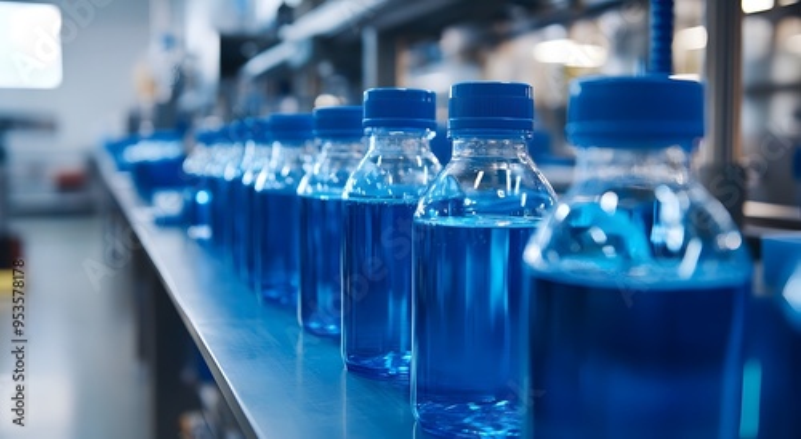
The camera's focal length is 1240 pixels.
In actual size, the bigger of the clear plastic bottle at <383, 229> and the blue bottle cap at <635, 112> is the clear plastic bottle.
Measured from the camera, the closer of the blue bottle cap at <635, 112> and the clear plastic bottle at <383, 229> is the blue bottle cap.
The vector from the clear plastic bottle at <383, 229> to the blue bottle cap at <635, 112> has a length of 22.8 cm.
